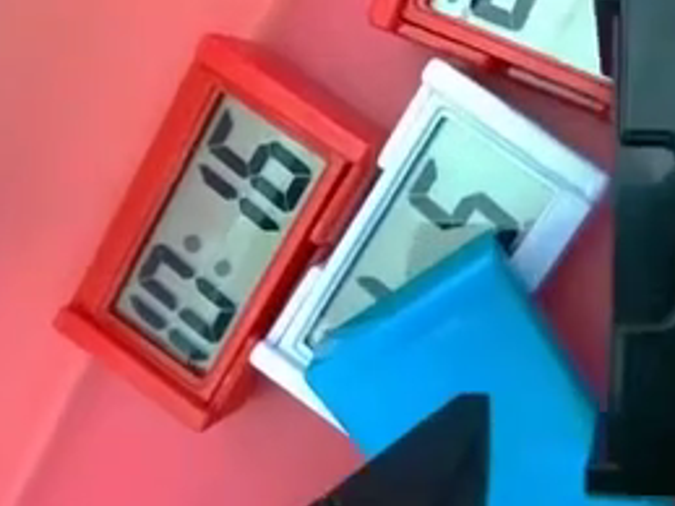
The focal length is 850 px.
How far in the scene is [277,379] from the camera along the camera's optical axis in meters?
0.153

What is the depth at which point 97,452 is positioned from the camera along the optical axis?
0.609ft

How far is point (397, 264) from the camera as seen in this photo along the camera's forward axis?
14.4 centimetres

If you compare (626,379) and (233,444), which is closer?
(626,379)

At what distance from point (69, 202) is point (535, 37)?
0.087 metres

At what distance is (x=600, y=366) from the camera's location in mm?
143

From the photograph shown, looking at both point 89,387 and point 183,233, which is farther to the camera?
point 89,387

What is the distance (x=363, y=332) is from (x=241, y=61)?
0.168 feet

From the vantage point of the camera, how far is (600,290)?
0.464 ft

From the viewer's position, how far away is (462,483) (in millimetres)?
81

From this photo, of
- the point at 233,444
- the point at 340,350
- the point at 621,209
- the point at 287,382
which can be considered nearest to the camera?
the point at 621,209

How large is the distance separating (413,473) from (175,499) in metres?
0.111

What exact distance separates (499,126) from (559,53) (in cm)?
1.5

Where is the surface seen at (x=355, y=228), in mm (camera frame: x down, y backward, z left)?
(-4, -145, -4)

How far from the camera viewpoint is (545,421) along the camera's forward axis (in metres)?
0.120

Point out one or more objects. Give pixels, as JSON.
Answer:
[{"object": "light blue block", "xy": [504, 434]}]

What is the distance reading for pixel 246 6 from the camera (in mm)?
159

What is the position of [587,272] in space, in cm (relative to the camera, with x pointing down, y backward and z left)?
(0.3, -14.2, -4.3)
